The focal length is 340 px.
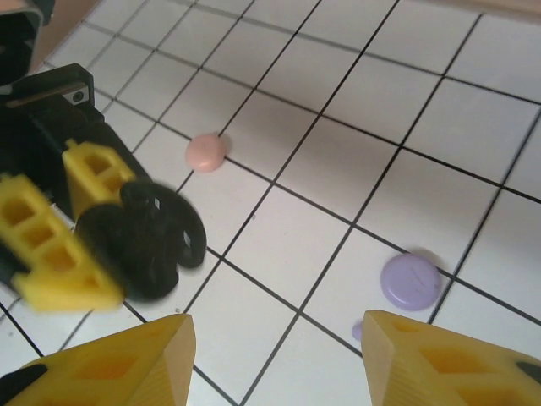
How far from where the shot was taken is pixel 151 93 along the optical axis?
481 millimetres

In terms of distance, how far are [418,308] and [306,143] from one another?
0.677 ft

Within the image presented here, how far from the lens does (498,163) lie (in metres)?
0.319

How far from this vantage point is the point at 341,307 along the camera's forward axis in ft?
1.010

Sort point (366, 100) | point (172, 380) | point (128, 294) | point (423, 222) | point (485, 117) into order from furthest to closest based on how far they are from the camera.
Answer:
point (366, 100)
point (485, 117)
point (423, 222)
point (128, 294)
point (172, 380)

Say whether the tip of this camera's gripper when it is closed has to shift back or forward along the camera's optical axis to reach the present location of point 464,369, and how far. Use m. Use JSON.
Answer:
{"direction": "back", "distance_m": 0.024}

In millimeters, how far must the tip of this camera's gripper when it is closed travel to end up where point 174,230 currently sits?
69

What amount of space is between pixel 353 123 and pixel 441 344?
1.101 ft

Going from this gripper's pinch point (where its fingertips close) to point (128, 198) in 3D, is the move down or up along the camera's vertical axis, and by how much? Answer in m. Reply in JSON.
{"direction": "up", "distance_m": 0.038}

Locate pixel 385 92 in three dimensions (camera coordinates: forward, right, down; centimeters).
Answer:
(38.1, 13.2, -13.0)

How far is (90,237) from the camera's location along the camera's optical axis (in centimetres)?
12.9

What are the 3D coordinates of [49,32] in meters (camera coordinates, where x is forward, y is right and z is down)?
(0.612, -0.409, -0.322)

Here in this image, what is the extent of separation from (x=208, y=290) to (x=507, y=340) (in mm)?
269

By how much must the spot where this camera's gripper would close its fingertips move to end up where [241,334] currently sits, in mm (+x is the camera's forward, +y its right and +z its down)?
(229, -30, 89)

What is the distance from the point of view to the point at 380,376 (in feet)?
0.257

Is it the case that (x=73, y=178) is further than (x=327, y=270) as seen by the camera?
No

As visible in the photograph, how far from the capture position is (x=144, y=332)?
0.077 meters

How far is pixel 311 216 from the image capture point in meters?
0.348

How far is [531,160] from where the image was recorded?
31.2 cm

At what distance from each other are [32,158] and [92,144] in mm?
25

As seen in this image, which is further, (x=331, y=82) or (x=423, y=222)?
(x=331, y=82)

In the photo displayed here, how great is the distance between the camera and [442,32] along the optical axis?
0.391 m

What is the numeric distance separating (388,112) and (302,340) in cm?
25.7

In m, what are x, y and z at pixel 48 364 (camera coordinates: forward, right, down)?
(0.065, -0.043, 0.031)

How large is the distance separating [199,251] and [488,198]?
290 millimetres

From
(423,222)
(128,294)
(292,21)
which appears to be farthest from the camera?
(292,21)

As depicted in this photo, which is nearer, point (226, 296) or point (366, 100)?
point (226, 296)
